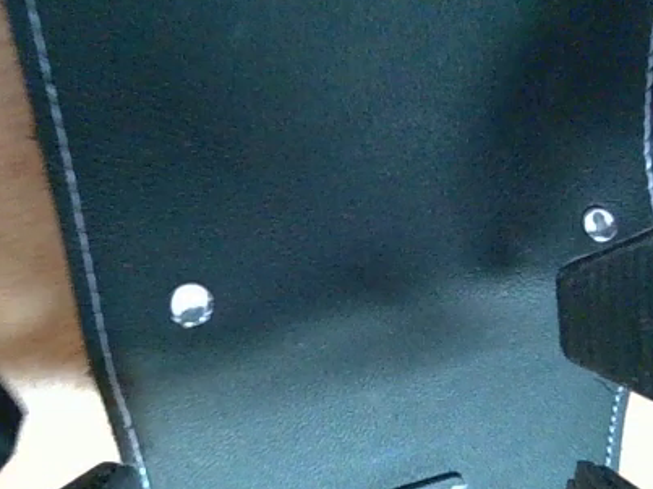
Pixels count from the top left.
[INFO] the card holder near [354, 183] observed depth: 10.7 cm
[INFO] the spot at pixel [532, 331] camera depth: 12.6 cm
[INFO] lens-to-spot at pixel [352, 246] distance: 11.0 cm
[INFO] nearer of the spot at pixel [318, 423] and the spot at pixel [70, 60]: The spot at pixel [70, 60]
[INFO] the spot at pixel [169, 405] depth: 10.9 cm
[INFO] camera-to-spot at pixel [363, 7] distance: 9.8 cm
